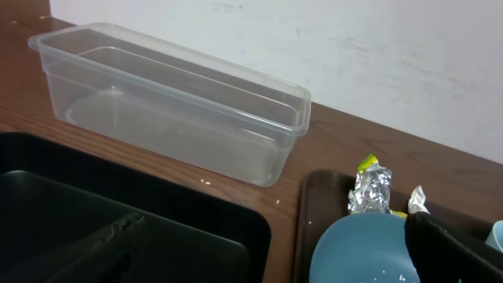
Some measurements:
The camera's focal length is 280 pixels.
Q: answer left or right: which way must the blue plate at <361, 254> move to be horizontally centred in the image? Format: JSON
A: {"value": "left"}
Q: Taking the blue plate at <361, 254> as reference, does the black tray at <98, 219> lie to the right or left of it in the picture? Format: JSON
A: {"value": "left"}
